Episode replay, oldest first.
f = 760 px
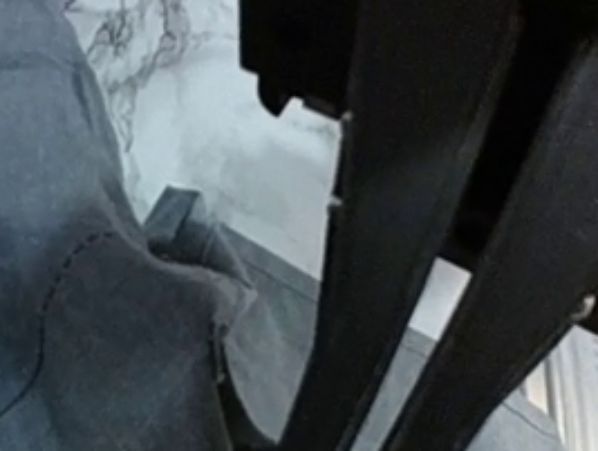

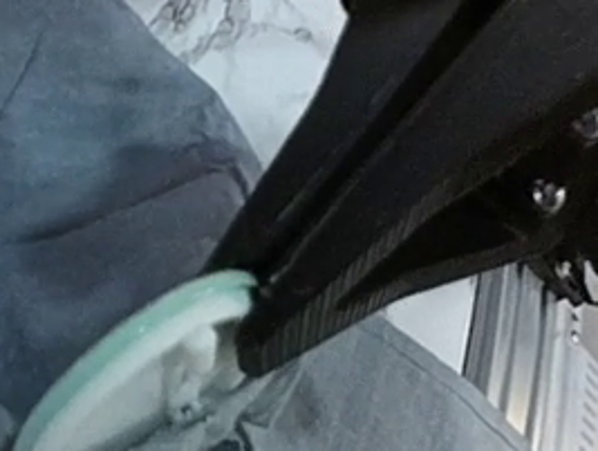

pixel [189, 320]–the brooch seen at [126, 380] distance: 1.3 cm
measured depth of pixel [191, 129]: 28.0 cm
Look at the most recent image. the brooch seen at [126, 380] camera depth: 10.2 cm
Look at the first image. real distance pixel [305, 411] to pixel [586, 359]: 42.6 cm
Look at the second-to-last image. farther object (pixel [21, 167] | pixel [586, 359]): Pixel [586, 359]
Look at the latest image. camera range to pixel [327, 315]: 10.8 cm
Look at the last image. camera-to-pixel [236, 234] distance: 10.4 cm
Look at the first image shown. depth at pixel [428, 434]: 7.8 cm
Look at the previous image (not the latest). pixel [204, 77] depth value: 32.6 cm
